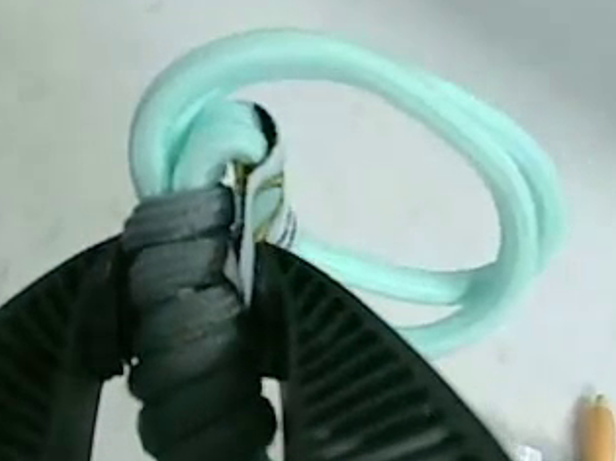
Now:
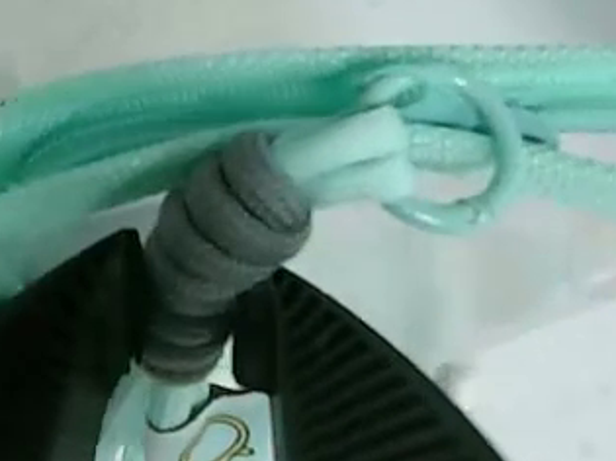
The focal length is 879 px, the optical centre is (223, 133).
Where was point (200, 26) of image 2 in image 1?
out of view
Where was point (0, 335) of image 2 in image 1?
on the gripper
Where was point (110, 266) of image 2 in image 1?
on the gripper
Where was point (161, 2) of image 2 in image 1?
out of view
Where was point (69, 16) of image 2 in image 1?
out of view
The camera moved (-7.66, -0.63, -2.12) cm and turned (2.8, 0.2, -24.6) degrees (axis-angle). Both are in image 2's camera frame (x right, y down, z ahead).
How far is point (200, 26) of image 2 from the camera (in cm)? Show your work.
In image 1: out of view, so can't triangulate
Depth ≈ 36.2 cm
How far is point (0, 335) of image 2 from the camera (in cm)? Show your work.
In image 1: it moves with the camera, so can't triangulate
Depth ≈ 10.6 cm
